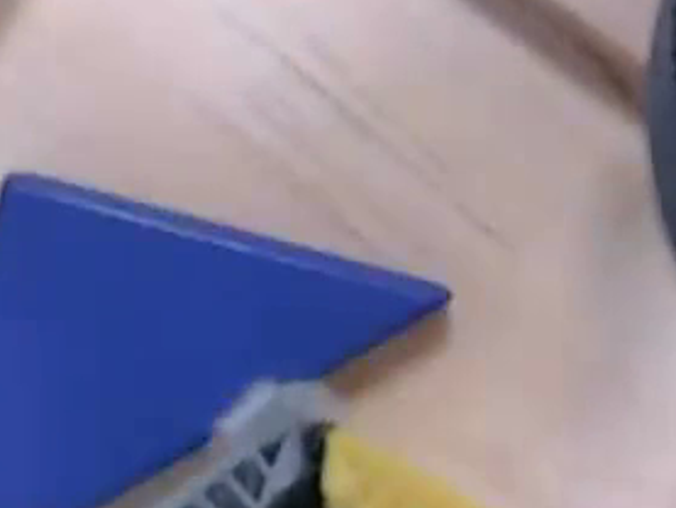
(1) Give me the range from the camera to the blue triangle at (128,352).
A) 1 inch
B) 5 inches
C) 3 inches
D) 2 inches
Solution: B)
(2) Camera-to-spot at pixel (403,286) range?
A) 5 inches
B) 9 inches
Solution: A)
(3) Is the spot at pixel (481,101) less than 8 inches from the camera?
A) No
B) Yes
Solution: B)
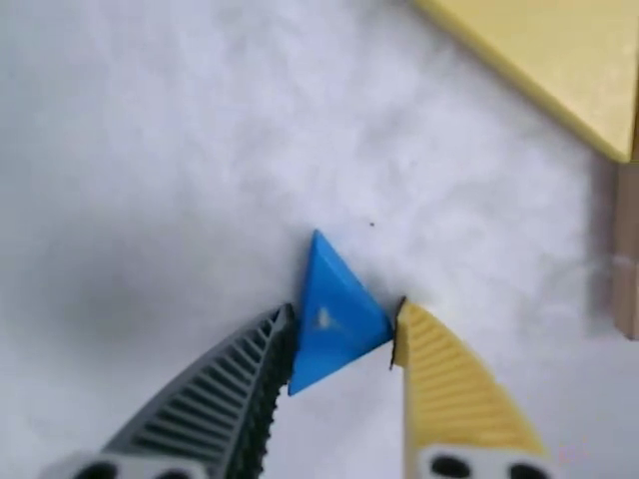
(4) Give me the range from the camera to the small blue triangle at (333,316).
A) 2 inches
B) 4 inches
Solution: B)
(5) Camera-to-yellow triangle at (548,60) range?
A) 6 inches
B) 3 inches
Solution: B)
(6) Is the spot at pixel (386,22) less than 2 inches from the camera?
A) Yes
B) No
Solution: B)
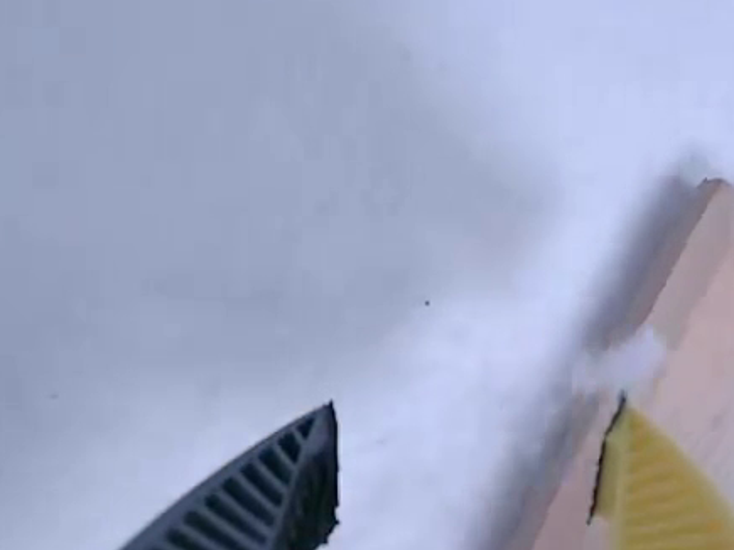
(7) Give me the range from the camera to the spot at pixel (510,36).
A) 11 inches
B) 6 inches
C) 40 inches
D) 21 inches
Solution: B)
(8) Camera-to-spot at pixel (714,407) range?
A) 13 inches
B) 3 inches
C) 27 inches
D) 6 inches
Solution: D)
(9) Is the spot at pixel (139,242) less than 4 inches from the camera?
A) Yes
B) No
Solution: B)
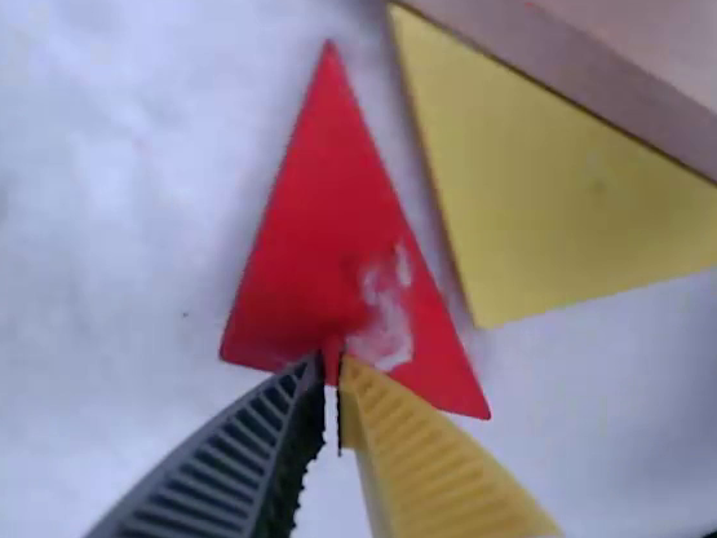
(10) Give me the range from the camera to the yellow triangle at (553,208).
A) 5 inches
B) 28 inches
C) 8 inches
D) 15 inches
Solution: A)
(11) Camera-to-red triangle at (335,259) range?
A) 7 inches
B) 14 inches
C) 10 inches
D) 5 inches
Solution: D)
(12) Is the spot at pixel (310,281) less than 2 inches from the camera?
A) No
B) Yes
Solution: A)
